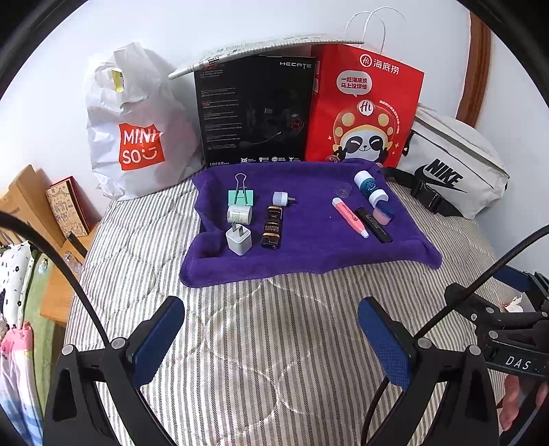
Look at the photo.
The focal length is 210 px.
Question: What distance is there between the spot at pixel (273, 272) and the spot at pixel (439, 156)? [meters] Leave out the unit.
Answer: 0.444

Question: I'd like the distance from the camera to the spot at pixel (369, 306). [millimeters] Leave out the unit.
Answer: 97

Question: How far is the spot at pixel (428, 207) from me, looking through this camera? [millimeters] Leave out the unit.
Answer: 367

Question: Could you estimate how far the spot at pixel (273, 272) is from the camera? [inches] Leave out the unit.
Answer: 10.3

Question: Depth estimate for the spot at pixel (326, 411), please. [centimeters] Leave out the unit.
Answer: 16.0

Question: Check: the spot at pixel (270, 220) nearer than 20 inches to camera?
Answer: yes

